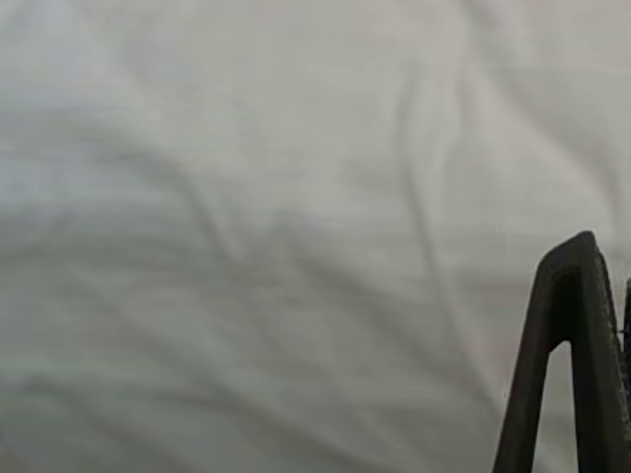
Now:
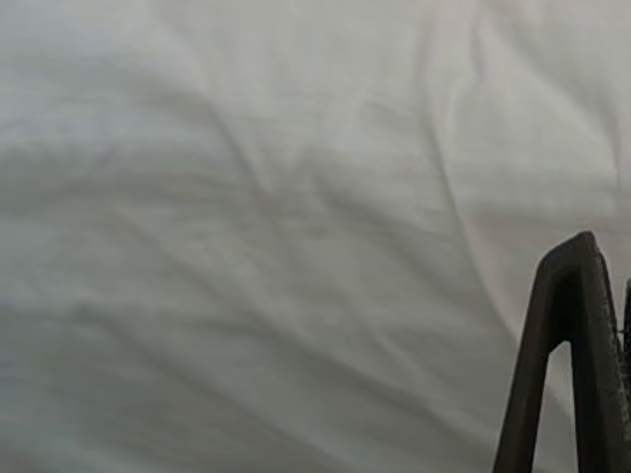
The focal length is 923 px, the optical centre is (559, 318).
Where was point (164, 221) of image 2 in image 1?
[124, 288]
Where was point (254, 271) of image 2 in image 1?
[222, 342]
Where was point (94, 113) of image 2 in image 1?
[47, 171]
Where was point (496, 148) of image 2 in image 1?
[484, 212]
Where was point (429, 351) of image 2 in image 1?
[413, 428]
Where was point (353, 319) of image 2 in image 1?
[331, 394]
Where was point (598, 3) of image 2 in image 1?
[597, 46]
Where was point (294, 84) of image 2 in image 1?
[264, 139]
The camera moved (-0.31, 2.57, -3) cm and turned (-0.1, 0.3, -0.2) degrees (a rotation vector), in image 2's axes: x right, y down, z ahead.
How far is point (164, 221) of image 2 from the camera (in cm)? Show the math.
Match in image 1: (124, 288)
Lens distortion: small
With the camera's turn undone = (124, 288) rotated by (0.1, -0.3, 0.2) degrees = (118, 285)
Shift in y = 285 − 221 = 64 px
Pixels from centre = 285 − 318 = -33 px
Depth = (focal length × move down − pixels from centre × move ahead) / shift = (923 × 2.57 − (-33) × (-3)) / 64 = (2372.11 − 99) / 64 = 2273.11 / 64 = 35.5 cm
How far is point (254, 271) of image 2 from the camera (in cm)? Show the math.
Match in image 1: (222, 342)
Lens distortion: small
With the camera's turn undone = (222, 342) rotated by (0.1, -0.3, 0.2) degrees = (216, 339)
Shift in y = 339 − 271 = 68 px
Pixels from centre = 339 − 318 = 21 px
Depth = (focal length × move down − pixels from centre × move ahead) / shift = (923 × 2.57 − 21 × (-3)) / 68 = (2372.11 − (-63)) / 68 = 2435.11 / 68 = 35.8 cm
